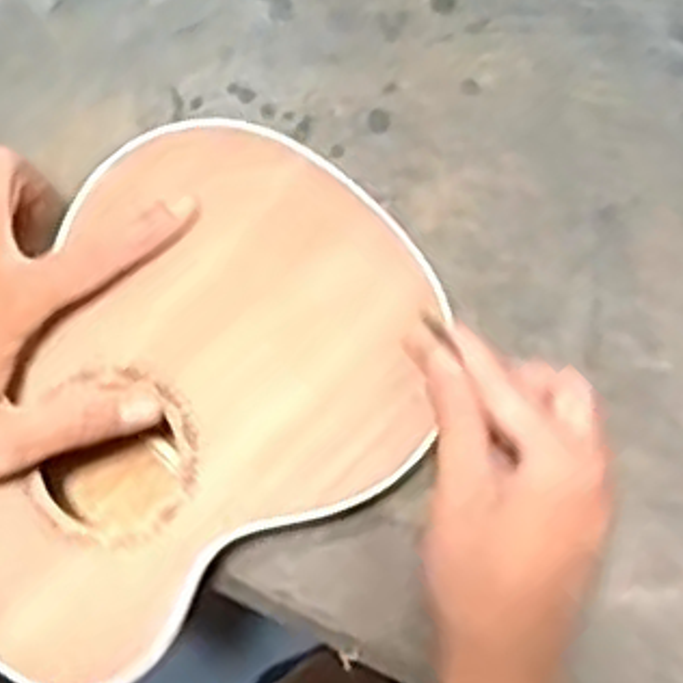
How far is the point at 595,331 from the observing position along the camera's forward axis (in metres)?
0.592

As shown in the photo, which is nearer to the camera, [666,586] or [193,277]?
[193,277]

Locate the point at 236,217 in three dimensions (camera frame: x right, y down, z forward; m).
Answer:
(-0.045, -0.053, 0.508)

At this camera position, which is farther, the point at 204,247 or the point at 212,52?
the point at 212,52

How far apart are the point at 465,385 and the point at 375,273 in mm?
64

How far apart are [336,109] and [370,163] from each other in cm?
3.3

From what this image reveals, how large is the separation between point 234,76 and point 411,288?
163mm

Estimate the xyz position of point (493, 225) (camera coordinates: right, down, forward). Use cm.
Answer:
(7.5, -5.7, 59.4)

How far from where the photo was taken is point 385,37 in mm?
604

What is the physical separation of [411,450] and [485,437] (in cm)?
3.8

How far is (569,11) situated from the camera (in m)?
0.614

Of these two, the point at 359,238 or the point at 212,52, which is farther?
the point at 212,52

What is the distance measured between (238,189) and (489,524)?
0.561 ft

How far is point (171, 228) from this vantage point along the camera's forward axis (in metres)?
0.497

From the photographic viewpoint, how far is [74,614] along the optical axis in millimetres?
474

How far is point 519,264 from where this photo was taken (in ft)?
1.945

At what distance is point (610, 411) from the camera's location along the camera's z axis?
1.917 feet

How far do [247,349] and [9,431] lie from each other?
0.104m

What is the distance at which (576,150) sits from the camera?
60.5 cm

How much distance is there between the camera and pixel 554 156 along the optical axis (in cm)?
60.3

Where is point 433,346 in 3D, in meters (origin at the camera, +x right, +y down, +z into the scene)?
(0.037, 0.001, 0.489)
